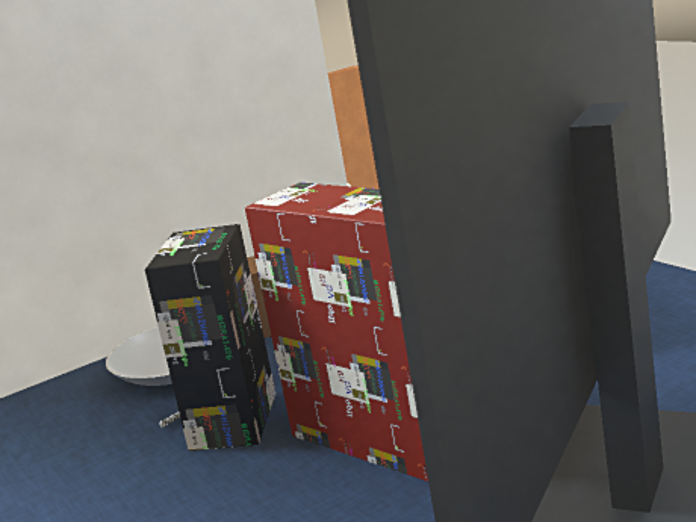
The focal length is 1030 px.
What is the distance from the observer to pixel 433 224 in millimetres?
440

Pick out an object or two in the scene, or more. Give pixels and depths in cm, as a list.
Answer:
- box (212, 336): 86.8 cm
- monitor (531, 218): 56.5 cm

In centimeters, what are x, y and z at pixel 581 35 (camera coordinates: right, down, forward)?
(15.0, -14.5, 66.2)

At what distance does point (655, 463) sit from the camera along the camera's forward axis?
0.730 metres

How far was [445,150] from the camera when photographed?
1.483 feet

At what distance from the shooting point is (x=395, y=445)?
2.673ft

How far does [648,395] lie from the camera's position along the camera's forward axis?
0.709 meters

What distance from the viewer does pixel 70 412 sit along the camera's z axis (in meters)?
1.023

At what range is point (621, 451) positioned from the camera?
2.299 ft

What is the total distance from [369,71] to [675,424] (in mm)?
518

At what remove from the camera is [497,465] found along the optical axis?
51.3 cm

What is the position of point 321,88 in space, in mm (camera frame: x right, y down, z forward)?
(-41, -270, 1602)

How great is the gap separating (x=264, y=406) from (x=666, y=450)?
1.141 ft
